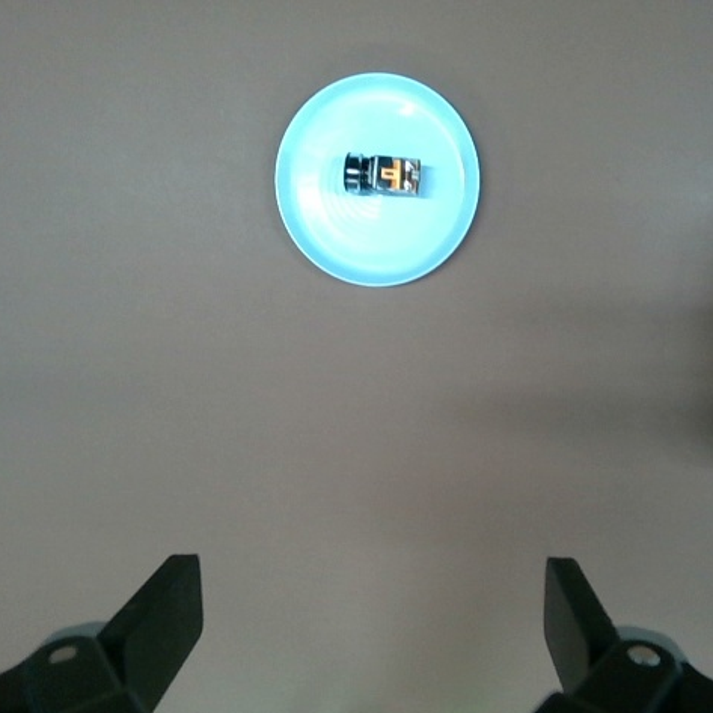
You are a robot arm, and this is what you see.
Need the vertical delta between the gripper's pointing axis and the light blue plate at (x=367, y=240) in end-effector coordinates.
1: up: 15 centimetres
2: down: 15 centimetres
1
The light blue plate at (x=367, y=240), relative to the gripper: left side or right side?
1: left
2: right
1
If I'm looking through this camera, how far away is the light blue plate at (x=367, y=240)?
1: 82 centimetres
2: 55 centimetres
2
